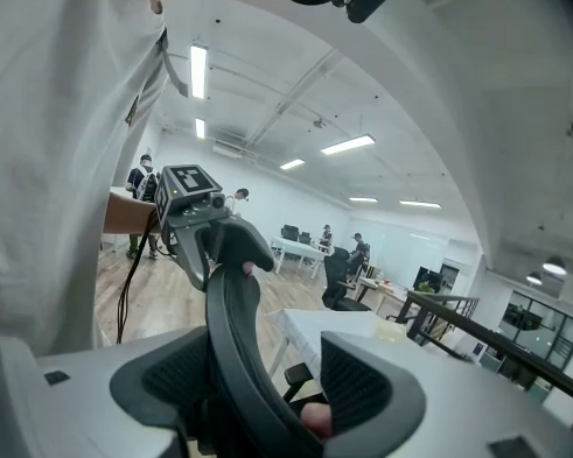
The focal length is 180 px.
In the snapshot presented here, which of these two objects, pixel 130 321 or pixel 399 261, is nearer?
pixel 130 321

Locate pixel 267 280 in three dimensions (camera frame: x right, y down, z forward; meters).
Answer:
(-0.350, 0.988, 3.277)

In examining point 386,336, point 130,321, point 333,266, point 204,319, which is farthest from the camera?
point 333,266

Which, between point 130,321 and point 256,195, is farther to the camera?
point 256,195

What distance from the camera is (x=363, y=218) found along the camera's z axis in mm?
6088

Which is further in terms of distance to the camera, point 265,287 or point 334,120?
point 334,120

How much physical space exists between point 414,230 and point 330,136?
3.595 m

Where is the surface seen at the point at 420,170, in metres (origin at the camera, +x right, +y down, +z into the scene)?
(3.472, -1.547, 3.998)

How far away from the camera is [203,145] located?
4866 mm

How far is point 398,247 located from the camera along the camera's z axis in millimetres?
5051

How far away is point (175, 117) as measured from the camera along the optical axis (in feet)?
12.710

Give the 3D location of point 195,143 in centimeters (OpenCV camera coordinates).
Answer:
(-272.3, -269.5, 477.6)

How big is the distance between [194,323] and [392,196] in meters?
6.358

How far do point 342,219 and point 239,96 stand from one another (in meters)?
5.130

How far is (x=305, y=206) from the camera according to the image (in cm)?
606.1

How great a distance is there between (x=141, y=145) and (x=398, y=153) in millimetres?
6146

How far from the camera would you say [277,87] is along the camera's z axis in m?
2.576

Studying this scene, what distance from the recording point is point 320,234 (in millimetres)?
6295

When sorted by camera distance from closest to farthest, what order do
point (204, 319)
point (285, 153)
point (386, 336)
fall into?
point (386, 336), point (204, 319), point (285, 153)

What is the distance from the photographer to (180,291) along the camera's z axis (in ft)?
5.930

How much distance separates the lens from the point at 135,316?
1.112 m

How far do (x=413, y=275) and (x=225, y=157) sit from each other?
656.8 centimetres

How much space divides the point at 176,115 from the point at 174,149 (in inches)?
43.63
